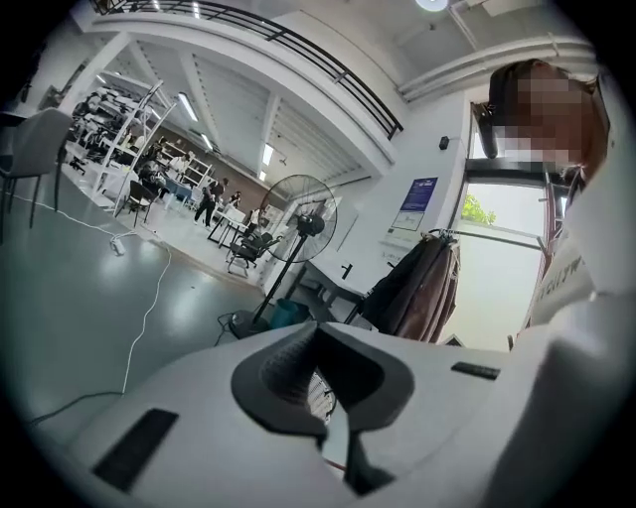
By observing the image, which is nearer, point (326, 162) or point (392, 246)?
point (392, 246)

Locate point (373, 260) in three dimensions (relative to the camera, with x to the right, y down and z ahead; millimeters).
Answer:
(590, 106, 1477)

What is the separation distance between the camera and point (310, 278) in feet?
5.95

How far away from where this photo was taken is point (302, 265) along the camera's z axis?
1.72 m

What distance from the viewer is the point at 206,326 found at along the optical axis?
87.4cm

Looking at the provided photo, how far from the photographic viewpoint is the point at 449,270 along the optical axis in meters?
0.70

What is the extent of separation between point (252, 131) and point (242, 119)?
15.21 inches

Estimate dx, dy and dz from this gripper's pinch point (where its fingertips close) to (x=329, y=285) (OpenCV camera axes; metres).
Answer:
(0.103, 0.231, 1.077)

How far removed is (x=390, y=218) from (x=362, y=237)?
39.9cm

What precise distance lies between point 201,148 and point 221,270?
469.9 centimetres

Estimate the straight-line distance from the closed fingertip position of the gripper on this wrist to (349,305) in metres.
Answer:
1.39

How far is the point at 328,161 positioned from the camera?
9.417 ft

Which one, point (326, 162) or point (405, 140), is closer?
point (405, 140)

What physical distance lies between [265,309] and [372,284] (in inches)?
46.65

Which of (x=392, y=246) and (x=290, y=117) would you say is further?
(x=290, y=117)

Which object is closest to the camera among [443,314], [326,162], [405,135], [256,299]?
[443,314]

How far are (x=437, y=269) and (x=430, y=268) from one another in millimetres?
43

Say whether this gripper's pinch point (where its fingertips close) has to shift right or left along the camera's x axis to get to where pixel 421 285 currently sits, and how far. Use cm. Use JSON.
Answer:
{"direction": "right", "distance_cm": 55.6}

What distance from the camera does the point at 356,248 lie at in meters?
1.77

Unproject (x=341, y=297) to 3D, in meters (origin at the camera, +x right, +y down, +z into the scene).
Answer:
(0.206, 0.379, 1.161)

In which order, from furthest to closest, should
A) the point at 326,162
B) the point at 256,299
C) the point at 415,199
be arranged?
the point at 326,162
the point at 256,299
the point at 415,199

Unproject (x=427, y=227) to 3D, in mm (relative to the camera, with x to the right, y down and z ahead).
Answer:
(972, -196, 1115)

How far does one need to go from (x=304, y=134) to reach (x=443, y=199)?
2.55 meters

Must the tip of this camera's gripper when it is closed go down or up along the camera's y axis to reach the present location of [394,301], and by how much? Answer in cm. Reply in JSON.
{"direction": "down", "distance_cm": 22.0}

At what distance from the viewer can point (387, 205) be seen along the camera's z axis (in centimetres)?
165.8

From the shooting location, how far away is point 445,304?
81.3cm

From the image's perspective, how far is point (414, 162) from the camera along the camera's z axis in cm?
156.3
